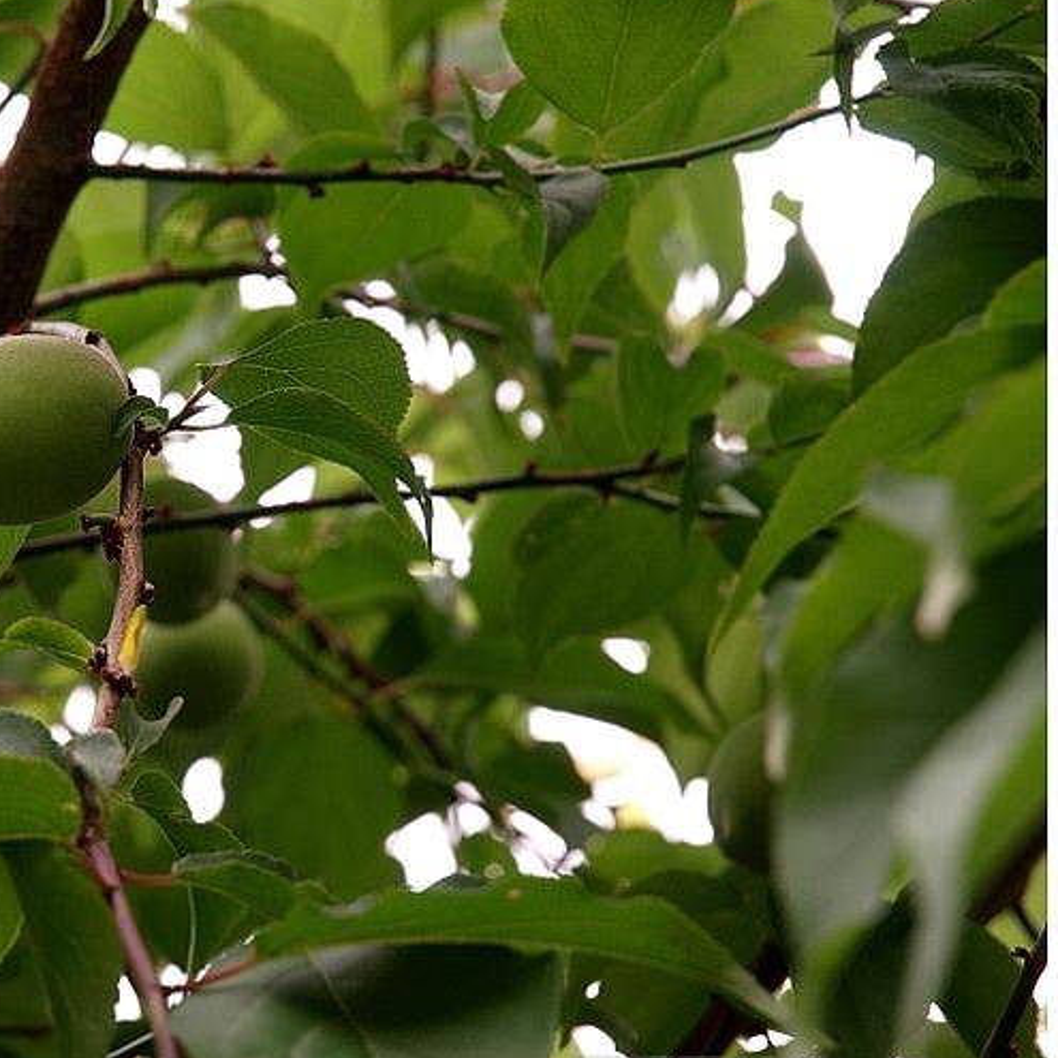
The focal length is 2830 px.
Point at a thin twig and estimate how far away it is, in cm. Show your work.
Position in the image: (456, 172)
Opposite edges: (97, 178), (873, 95)
Size in pixels = √((873 − 97)² + (178 − 95)²) = 780 px
True size ≈ 15.4 cm
Distance from the camera = focal length × true size / size in pixels = 2830 × 15.4 / 780 = 55.9 cm
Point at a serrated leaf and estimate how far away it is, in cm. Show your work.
Position in the image: (531, 932)
Opposite edges: (261, 932), (787, 1014)
Size in pixels = √((787 − 261)² + (1014 − 932)²) = 532 px
True size ≈ 7.0 cm
Distance from the camera = focal length × true size / size in pixels = 2830 × 7.0 / 532 = 37.2 cm
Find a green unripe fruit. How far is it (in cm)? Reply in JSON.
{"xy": [20, 428], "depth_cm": 45.2}
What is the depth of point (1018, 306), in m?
0.360
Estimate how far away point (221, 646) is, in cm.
63.9
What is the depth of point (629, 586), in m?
0.637
